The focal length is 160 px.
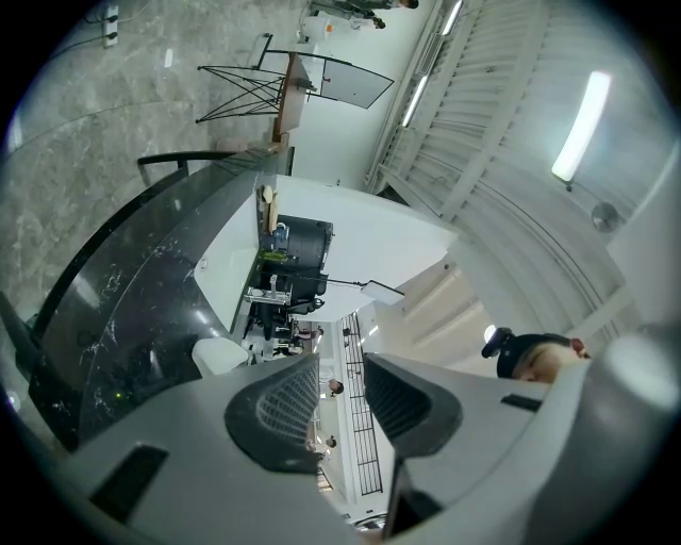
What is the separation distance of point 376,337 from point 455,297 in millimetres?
3325

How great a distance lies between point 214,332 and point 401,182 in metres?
3.543

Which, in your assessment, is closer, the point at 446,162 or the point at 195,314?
the point at 195,314

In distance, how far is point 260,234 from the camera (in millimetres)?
714

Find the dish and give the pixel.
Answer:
(219,354)

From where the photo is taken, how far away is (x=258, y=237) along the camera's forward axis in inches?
27.84

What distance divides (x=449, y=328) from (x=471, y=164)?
5.258m

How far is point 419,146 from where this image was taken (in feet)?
8.576

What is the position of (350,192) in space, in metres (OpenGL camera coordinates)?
(0.079, 0.784, -1.421)

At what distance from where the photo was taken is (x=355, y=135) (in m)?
3.447

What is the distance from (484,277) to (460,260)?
0.353m

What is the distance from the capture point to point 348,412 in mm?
4558

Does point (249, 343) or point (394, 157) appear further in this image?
point (394, 157)

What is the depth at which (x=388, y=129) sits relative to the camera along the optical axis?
3.207m

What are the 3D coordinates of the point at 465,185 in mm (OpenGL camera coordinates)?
(1573, 1143, -1608)

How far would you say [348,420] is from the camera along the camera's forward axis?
4.395 meters

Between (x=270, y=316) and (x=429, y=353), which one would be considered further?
(x=429, y=353)

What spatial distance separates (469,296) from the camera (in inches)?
173.04
